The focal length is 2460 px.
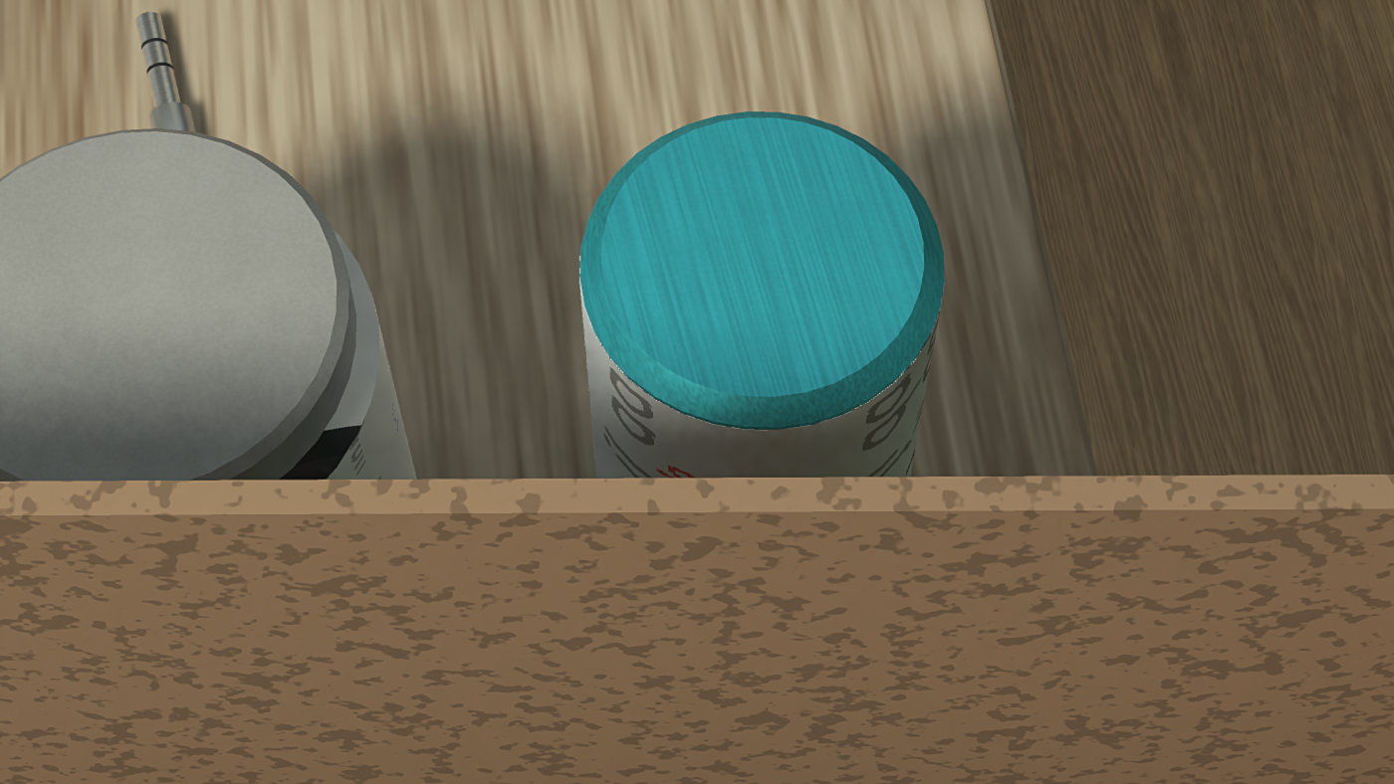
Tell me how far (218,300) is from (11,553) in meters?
0.13

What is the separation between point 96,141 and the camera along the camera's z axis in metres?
0.46

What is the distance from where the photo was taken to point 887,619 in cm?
34.2

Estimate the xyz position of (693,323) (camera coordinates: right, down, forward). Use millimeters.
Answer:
(-1, -12, 433)

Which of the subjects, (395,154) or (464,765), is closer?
(464,765)

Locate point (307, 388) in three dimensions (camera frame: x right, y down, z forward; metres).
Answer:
(-0.069, -0.001, 0.437)

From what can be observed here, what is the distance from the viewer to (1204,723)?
38.2 centimetres

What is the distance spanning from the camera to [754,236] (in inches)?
17.39

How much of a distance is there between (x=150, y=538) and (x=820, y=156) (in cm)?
17.4

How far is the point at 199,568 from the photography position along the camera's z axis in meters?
0.33

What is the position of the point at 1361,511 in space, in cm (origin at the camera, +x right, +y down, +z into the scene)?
(8.4, 1.5, 31.0)

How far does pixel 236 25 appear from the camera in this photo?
24.08 inches

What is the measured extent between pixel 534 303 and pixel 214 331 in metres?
0.14

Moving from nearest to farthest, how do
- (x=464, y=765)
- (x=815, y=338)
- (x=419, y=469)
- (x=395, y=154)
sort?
(x=464, y=765) < (x=815, y=338) < (x=419, y=469) < (x=395, y=154)

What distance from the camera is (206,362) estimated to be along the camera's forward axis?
1.443 feet

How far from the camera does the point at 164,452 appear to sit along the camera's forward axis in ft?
1.42

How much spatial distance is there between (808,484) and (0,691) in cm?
13.4

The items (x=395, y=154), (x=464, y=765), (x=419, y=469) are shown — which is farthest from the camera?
(x=395, y=154)

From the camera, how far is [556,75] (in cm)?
60.5

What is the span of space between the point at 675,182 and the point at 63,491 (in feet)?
0.54

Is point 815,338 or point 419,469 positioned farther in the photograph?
point 419,469

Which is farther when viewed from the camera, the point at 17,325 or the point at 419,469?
the point at 419,469

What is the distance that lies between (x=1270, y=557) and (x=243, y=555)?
135 millimetres
